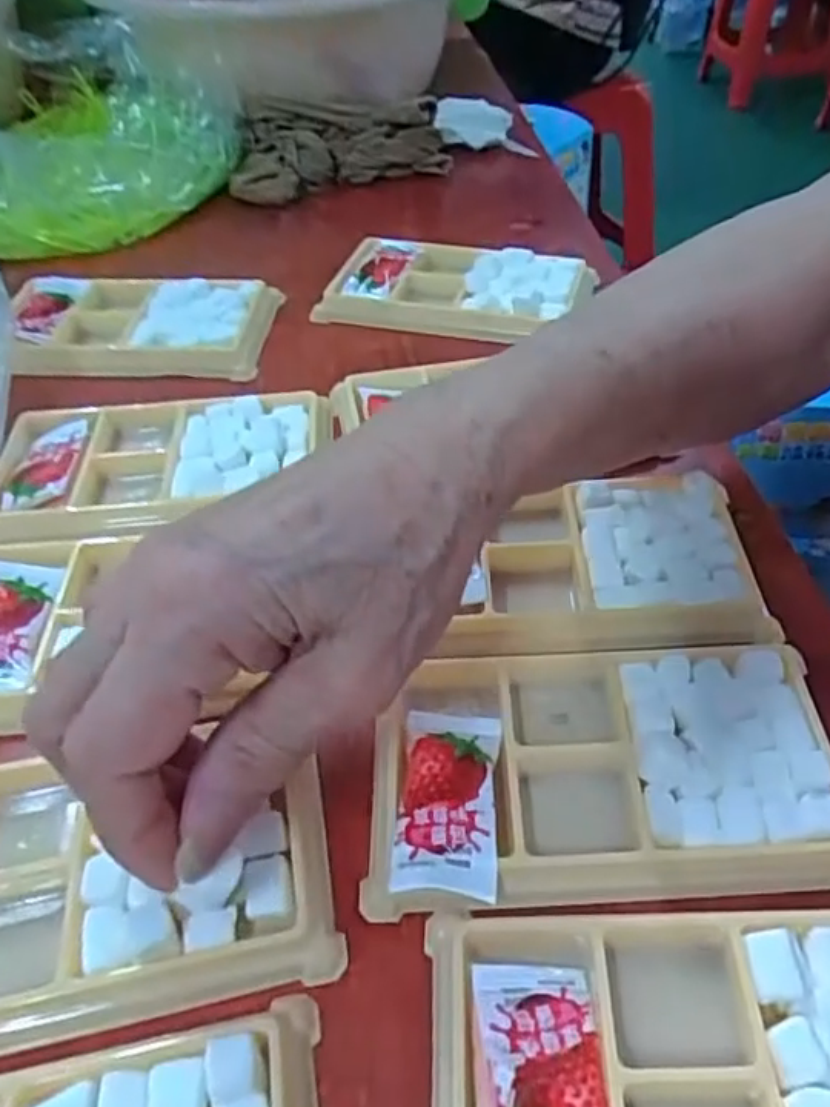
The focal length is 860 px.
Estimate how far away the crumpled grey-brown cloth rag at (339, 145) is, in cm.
56.7
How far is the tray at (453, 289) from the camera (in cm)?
45.3
